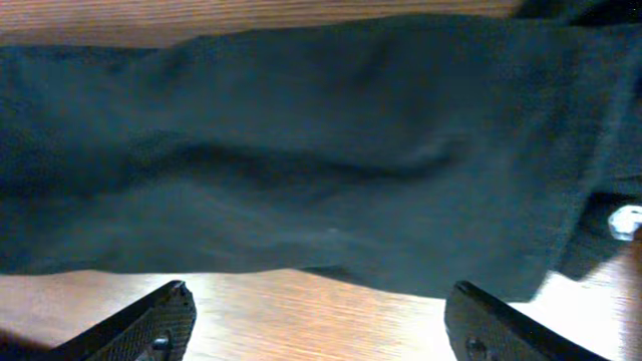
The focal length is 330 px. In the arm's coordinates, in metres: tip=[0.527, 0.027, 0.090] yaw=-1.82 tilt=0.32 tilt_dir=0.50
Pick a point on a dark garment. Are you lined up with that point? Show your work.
Dark garment: pixel (377, 153)
Going straight down, the gripper lands at: (347, 229)
Error right in the image ≈ 0.012 m
Error up in the image ≈ 0.036 m
Image right, in the arm's axes = (cos(yaw), sin(yaw)) = (cos(-1.82), sin(-1.82)) = (-0.247, -0.969)
Image up, in the arm's axes = (-sin(yaw), cos(yaw)) = (0.969, -0.247)
Move = error right · image right + error up · image up = 0.012 · (-0.247, -0.969) + 0.036 · (0.969, -0.247) = (0.032, -0.021) m
New position = tip + move = (0.527, 0.027) + (0.032, -0.021) = (0.559, 0.006) m
Length of the move = √(0.032² + (-0.021)²) = 0.038 m
Lined up (within 0.02 m)? 0.038 ≥ 0.02, so no
